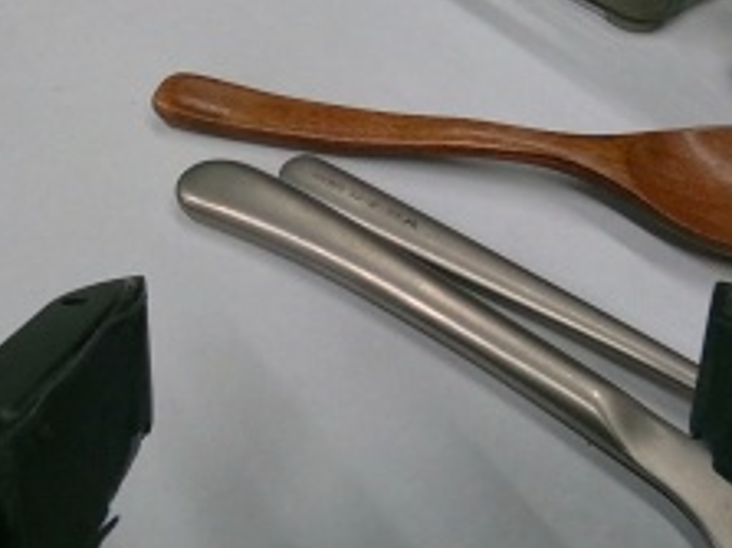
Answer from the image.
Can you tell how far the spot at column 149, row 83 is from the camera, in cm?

About 19.6 centimeters.

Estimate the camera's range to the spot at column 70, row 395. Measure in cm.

I'd estimate 7.0 centimeters.

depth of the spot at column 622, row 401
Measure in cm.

The camera is 13.5 centimeters from the spot at column 622, row 401.

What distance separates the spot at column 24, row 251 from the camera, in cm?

Estimated at 15.9 centimeters.

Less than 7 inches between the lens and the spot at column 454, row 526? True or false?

true

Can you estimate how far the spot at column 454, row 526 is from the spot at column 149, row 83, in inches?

About 5.6 inches apart.

